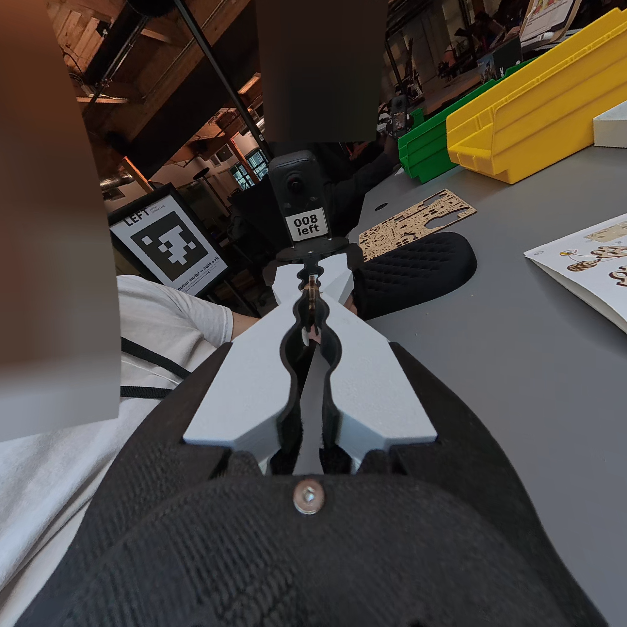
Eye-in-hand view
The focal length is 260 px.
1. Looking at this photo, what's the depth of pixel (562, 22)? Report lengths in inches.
It's about 27.7 inches away.
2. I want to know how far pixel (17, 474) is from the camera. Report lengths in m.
0.177 metres.
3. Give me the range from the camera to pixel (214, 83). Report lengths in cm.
Maybe 432.8 centimetres.
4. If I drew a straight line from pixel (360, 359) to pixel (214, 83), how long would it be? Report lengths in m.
roughly 5.930 metres
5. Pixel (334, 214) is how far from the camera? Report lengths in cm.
About 95.1 centimetres.
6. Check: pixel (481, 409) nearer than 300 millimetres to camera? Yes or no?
yes
